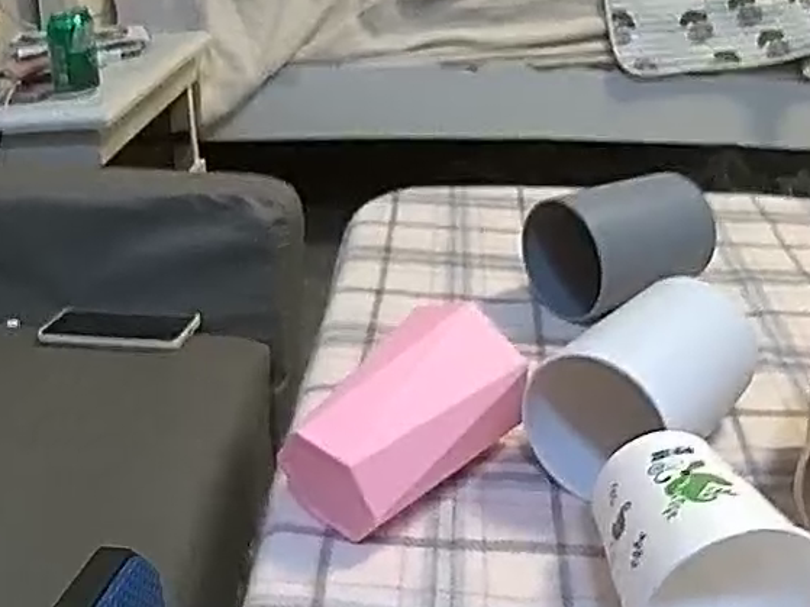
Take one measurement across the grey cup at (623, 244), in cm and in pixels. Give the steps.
Physical size ≈ 11.6 cm
Edges: (526, 273), (713, 219)
Size in pixels = √((713 - 526)² + (273 - 219)²) = 195 px
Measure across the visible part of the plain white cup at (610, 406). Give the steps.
Physical size ≈ 11.4 cm
Edges: (538, 457), (745, 314)
Size in pixels = √((745 - 538)² + (457 - 314)²) = 252 px
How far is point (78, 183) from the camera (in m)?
0.868
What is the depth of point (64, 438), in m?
0.705
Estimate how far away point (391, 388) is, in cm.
34.6
